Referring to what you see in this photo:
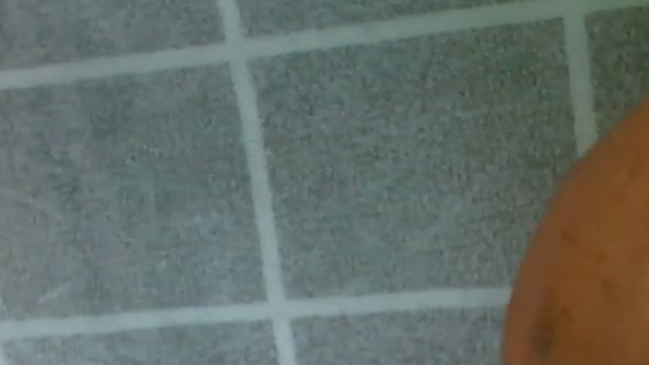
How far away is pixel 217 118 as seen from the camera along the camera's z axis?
173 mm

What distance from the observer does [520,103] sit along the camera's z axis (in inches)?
6.23

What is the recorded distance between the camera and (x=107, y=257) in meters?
0.182

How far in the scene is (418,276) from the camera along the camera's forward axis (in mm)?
167

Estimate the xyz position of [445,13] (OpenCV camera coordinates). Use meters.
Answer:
(0.017, -0.023, 0.160)

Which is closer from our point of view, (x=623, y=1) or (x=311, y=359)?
(x=623, y=1)

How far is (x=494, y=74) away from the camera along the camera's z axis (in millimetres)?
159

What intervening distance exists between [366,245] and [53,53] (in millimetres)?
56

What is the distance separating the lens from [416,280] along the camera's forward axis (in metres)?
0.167

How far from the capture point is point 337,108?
0.167 metres

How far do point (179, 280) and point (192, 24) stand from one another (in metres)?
0.039

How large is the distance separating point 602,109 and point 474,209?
23mm

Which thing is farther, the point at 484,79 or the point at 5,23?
the point at 5,23

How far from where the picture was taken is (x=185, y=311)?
0.590 feet

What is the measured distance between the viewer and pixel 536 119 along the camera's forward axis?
15.8cm

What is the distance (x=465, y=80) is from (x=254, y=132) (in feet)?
0.108

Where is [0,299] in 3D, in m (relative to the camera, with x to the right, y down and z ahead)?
(-0.052, 0.019, 0.190)

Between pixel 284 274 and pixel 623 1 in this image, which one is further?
pixel 284 274

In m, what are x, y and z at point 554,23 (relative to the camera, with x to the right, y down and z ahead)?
(0.031, -0.021, 0.155)
